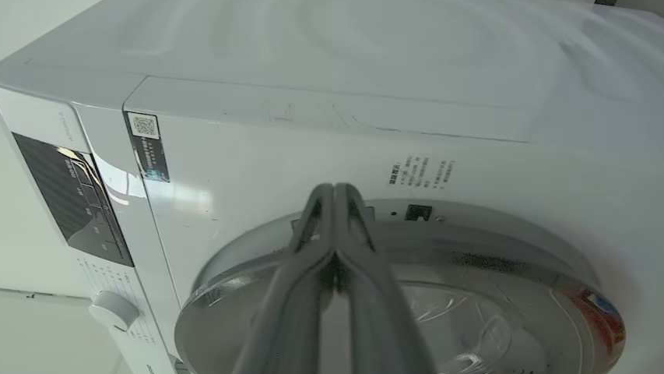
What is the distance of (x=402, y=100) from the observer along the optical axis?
325mm

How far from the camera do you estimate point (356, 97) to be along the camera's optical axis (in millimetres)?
322

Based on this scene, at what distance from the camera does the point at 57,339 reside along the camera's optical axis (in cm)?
150.9

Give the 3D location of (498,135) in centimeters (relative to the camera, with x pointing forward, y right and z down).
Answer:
(29.6, 12.7, -4.0)

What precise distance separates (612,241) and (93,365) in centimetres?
170.2

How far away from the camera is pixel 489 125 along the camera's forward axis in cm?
30.6

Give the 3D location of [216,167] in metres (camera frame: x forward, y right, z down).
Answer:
(0.304, -0.092, -0.016)

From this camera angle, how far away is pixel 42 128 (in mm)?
290

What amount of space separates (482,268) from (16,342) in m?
1.88

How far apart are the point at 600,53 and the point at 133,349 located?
2.361 ft

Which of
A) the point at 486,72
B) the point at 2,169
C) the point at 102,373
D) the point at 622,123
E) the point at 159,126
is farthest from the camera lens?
the point at 102,373

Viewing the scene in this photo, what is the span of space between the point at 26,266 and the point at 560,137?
6.399 ft

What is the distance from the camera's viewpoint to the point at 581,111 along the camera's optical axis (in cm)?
34.0

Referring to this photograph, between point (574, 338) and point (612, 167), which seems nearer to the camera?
point (612, 167)

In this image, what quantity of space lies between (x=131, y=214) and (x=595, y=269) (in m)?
0.45

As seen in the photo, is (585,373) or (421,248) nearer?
(421,248)

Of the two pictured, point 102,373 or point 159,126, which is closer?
point 159,126

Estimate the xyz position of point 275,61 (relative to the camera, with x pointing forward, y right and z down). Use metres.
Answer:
(0.362, -0.055, -0.119)

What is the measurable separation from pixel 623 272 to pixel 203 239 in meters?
0.41

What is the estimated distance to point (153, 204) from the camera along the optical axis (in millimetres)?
335

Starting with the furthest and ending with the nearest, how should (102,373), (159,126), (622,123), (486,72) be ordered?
(102,373)
(486,72)
(622,123)
(159,126)

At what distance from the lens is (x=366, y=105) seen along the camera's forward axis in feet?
1.03

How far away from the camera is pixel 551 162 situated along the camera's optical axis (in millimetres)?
294
